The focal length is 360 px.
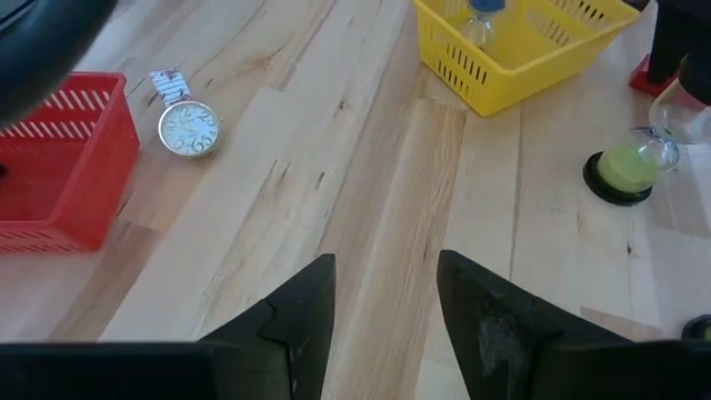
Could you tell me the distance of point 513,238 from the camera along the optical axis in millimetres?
240

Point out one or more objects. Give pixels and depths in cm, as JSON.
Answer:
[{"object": "small round watch", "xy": [186, 127], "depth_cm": 25.4}, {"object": "yellow basket", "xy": [522, 50], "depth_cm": 34.9}, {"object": "red basket", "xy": [61, 167], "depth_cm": 25.6}]

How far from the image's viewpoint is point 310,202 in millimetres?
250

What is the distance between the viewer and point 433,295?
21.8 centimetres

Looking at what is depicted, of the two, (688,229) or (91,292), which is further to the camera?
(688,229)

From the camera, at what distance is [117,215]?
0.788 ft

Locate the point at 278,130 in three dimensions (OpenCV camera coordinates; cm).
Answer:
(-6.3, -5.8, 28.4)

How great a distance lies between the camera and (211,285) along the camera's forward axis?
8.55 inches

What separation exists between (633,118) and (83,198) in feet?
1.34

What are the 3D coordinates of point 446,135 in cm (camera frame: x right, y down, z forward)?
(7.0, -5.5, 28.7)

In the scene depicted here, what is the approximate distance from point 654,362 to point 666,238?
27.3cm

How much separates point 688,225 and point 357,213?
233 millimetres

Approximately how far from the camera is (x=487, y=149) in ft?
0.92

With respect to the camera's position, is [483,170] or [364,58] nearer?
[483,170]

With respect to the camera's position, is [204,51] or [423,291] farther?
[204,51]

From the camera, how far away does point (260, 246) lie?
232 mm

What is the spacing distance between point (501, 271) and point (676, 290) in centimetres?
11.0

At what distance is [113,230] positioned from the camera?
0.767ft
